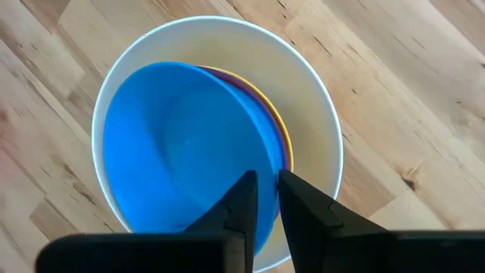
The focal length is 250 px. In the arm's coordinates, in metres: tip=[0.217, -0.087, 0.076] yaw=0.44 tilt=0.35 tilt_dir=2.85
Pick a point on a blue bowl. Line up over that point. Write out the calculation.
Blue bowl: pixel (182, 144)
Going straight down, the gripper lands at: (291, 148)
Error right in the picture ≈ -0.059 m
Error up in the picture ≈ 0.009 m
Picture right, in the arm's axes = (cos(yaw), sin(yaw)) = (cos(0.44), sin(0.44)) = (0.905, 0.426)
Picture up, in the arm's axes = (-sin(yaw), cos(yaw)) = (-0.426, 0.905)
Move = error right · picture right + error up · picture up = -0.059 · (0.905, 0.426) + 0.009 · (-0.426, 0.905) = (-0.057, -0.017) m
Target = tip + move = (0.217, -0.087) + (-0.057, -0.017) = (0.160, -0.104) m
Distance to move = √((-0.057)² + (-0.017)²) = 0.059 m
Lined up before the move (within 0.02 m)? 0.059 ≥ 0.02, so no
